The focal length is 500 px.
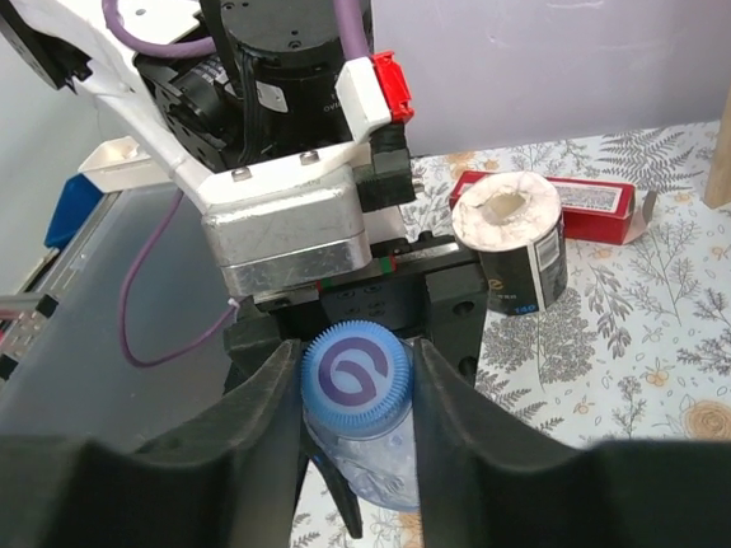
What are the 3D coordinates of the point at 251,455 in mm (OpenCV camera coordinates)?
(-16, 26, 71)

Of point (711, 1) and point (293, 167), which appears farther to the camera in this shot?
point (711, 1)

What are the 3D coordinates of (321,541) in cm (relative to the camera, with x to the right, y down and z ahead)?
(-3.8, 22.7, 41.7)

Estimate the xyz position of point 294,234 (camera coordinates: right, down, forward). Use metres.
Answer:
(-0.018, -0.010, 0.128)

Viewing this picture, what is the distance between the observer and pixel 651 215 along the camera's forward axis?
1.591ft

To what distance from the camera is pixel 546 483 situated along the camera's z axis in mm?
44

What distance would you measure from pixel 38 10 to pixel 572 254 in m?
0.501

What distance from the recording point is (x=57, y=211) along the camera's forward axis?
1.578 m

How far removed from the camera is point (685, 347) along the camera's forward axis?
42.3cm

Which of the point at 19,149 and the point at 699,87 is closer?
the point at 699,87

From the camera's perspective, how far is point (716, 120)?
623mm

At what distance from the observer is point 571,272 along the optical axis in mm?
510

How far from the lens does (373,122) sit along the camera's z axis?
5.21 inches

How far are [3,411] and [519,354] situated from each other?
674 millimetres

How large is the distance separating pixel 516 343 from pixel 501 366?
0.028 m

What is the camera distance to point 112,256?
2.692 ft

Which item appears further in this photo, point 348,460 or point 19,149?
point 19,149

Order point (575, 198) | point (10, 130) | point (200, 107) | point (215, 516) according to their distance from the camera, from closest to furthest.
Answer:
point (215, 516) → point (200, 107) → point (575, 198) → point (10, 130)

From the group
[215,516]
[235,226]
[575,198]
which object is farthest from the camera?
[575,198]

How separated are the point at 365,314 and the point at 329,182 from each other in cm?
7.9

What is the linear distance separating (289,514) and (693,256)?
0.503 metres

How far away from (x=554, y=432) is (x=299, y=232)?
1.193ft

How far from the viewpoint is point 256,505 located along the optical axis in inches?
2.93
